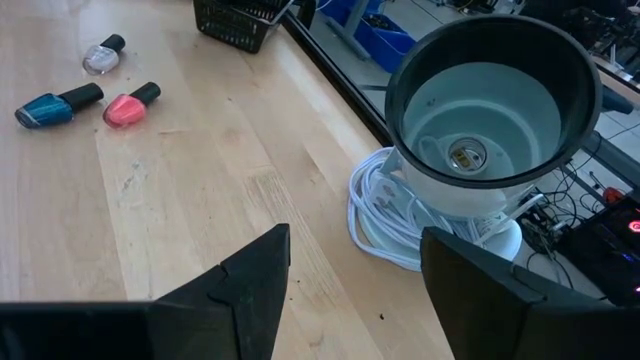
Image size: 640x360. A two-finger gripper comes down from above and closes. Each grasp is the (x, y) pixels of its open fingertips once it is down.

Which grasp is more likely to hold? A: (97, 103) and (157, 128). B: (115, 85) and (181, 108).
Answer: B

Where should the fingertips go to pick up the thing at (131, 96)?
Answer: [[101, 132], [162, 87]]

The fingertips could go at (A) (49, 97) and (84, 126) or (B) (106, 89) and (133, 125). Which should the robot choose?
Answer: A

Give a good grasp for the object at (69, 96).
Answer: [[51, 91], [95, 129]]

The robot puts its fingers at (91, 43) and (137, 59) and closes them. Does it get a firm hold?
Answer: Yes

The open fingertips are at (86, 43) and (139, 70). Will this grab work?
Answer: Yes

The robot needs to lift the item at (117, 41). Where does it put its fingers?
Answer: [[51, 57], [146, 59]]

